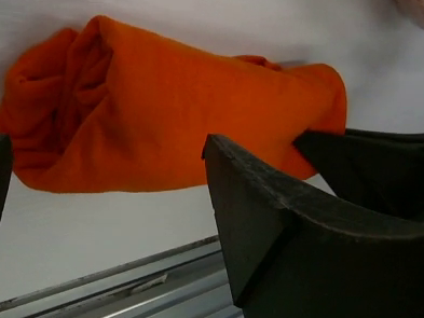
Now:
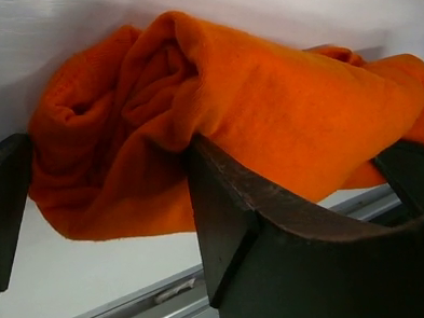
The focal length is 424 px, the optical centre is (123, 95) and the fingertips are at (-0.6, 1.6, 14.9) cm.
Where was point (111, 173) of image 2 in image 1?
[69, 143]
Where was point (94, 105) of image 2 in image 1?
[45, 79]
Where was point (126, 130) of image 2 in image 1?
[77, 107]
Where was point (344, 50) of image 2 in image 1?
[260, 57]
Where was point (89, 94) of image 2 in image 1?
[39, 69]
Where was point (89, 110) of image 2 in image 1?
[39, 81]
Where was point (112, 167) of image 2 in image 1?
[70, 139]
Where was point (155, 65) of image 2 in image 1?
[92, 57]
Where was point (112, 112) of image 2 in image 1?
[63, 91]
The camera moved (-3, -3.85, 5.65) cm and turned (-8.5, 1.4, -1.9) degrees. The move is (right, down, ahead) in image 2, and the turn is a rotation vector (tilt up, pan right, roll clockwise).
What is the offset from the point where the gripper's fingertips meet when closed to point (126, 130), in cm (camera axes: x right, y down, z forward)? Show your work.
Same point in image 1: (77, 107)
Lens distortion: small
With the camera's turn undone = (77, 107) rotated by (8.5, -1.4, 1.9) degrees = (67, 42)
Parallax in y = 42 - 130 = -88 px
Pixels from centre = 42 - 95 = -53 px
Depth = (focal length × move down - pixels from centre × move ahead) / parallax = (424 × (-3.85) - (-53) × 5.65) / (-88) = (-1632.4 - (-299.45)) / (-88) = -1332.95 / (-88) = 15.1 cm
Right of the camera = (x - centre x) × depth / focal length = (126 - 123) × 15.1 / 424 = 0.1 cm
Down from the camera = (y - centre y) × depth / focal length = (130 - 95) × 15.1 / 424 = 1.2 cm
From the fingertips = (right, down, depth) - fingertips = (0.1, 1.2, 15.1) - (-0.6, 1.6, 14.9) = (0.7, -0.4, 0.2) cm
Would the fingertips close on that exact spot? yes
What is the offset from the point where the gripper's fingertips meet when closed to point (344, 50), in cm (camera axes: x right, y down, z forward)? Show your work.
Same point in image 1: (260, 57)
Lens distortion: small
With the camera's turn undone = (260, 57) rotated by (8.5, -1.4, 1.9) degrees = (254, -3)
Parallax in x = 254 - 344 = -90 px
Pixels from centre = 254 - 123 = 131 px
Depth = (focal length × move right - pixels from centre × move ahead) / parallax = (424 × (-3) - 131 × 5.65) / (-90) = (-1272 - 740.15) / (-90) = -2012.15 / (-90) = 22.4 cm
Right of the camera = (x - centre x) × depth / focal length = (344 - 123) × 22.4 / 424 = 11.7 cm
Down from the camera = (y - centre y) × depth / focal length = (50 - 95) × 22.4 / 424 = -2.4 cm
From the fingertips = (right, down, depth) - fingertips = (11.7, -2.4, 22.4) - (-0.6, 1.6, 14.9) = (12.3, -4.0, 7.5) cm
Would the fingertips close on that exact spot? no
